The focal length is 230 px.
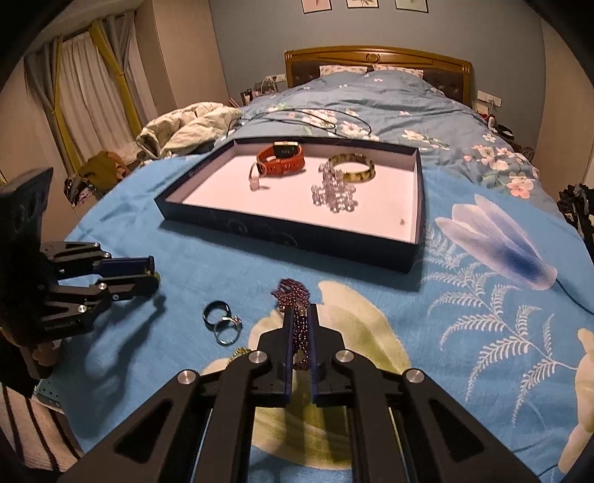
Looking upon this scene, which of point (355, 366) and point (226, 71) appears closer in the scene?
point (355, 366)

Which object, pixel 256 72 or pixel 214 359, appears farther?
pixel 256 72

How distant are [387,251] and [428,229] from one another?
0.244 ft

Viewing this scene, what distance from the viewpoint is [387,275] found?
16.4cm

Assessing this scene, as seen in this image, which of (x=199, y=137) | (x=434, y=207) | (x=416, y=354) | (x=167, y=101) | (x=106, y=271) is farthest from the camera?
(x=167, y=101)

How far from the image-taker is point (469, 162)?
479 millimetres

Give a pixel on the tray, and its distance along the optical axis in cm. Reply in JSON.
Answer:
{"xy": [297, 233], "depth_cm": 18.1}

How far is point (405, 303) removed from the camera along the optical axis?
146 millimetres

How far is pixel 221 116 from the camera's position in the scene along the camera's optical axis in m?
0.83

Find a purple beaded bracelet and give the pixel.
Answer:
(293,293)

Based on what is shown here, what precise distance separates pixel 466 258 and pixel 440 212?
0.211 ft

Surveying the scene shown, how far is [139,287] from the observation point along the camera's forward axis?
150 millimetres

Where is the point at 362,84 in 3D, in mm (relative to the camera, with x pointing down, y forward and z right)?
(-1191, 1191, 445)

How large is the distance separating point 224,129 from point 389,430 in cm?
106.9

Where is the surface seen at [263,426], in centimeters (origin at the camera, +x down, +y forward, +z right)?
(9.7, 10.4, -2.0)

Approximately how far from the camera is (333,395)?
2.43 inches

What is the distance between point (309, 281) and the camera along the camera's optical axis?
0.17 meters

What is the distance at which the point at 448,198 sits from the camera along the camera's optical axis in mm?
216

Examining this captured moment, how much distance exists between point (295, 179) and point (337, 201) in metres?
0.07
